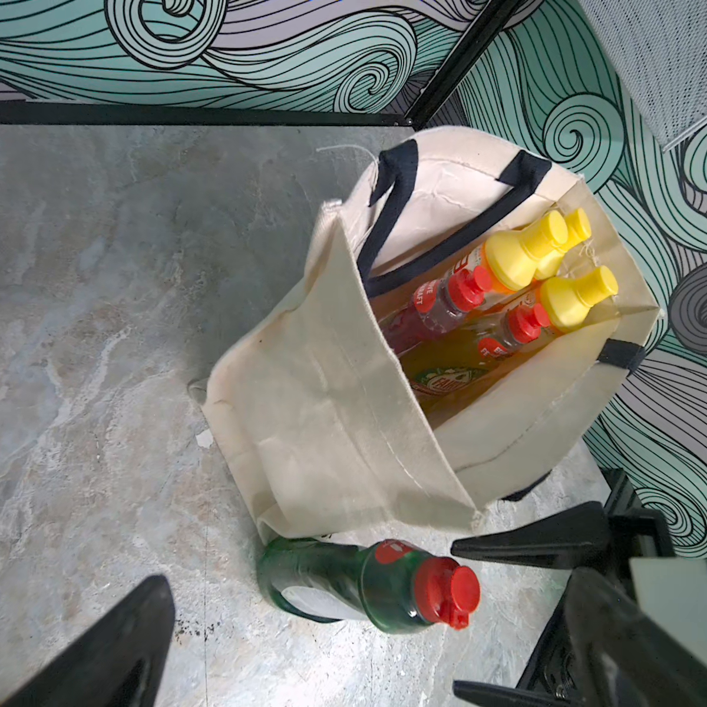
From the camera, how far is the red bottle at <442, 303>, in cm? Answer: 32.3 cm.
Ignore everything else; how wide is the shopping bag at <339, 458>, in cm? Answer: 17.5 cm.
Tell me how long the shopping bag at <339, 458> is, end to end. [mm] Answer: 373 mm.
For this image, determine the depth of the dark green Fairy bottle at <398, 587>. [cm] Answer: 22.0 cm.
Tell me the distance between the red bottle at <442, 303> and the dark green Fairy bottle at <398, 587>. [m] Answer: 0.196 m.
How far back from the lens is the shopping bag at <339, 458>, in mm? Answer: 227 mm.
